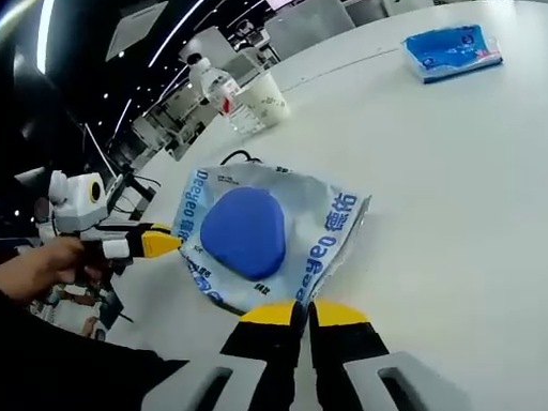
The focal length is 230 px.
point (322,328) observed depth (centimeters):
8.1
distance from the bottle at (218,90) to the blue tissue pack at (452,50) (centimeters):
38.5
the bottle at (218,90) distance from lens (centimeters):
36.7
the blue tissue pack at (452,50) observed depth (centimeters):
17.6
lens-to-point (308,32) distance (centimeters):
91.3
